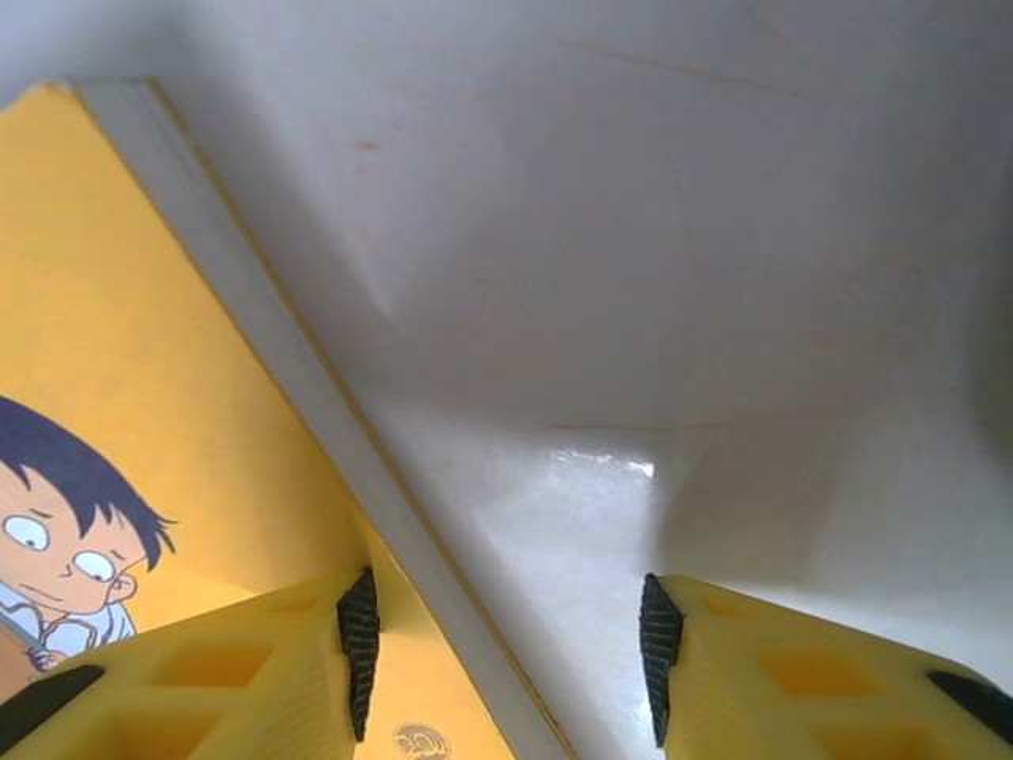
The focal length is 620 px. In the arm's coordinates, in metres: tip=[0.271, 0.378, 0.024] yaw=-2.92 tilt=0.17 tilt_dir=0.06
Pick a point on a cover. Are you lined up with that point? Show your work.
Cover: pixel (128, 412)
Going straight down, the gripper lands at: (520, 564)
Error right in the image ≈ -0.051 m
Error up in the image ≈ 0.031 m
Image right, in the arm's axes = (cos(yaw), sin(yaw)) = (cos(-2.92), sin(-2.92)) = (-0.976, -0.220)
Image up, in the arm's axes = (-sin(yaw), cos(yaw)) = (0.220, -0.976)
Move = error right · image right + error up · image up = -0.051 · (-0.976, -0.220) + 0.031 · (0.220, -0.976) = (0.057, -0.019) m
Target = tip + move = (0.271, 0.378) + (0.057, -0.019) = (0.328, 0.359) m
Distance to move = √(0.057² + (-0.019)²) = 0.060 m
Lined up (within 0.02 m)? 0.060 ≥ 0.02, so no
